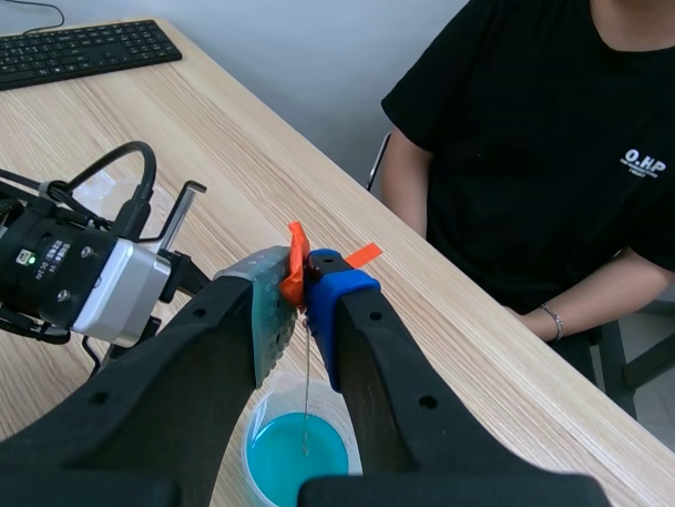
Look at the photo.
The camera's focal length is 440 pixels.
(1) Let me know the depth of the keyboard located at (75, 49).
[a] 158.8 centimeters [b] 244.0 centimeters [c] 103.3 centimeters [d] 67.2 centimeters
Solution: d
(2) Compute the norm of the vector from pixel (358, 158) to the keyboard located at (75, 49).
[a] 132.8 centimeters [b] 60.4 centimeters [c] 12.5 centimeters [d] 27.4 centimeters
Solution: b
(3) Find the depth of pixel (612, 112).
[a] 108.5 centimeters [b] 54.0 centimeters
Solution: b
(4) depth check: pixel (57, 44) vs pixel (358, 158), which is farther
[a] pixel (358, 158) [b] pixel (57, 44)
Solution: a
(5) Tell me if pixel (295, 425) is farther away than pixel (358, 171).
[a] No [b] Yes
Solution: a
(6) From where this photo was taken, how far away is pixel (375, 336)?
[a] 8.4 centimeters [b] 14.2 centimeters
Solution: a
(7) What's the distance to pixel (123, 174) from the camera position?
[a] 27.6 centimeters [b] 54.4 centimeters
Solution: b
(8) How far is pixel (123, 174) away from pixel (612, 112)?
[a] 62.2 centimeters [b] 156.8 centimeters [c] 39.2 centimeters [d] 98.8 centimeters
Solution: a
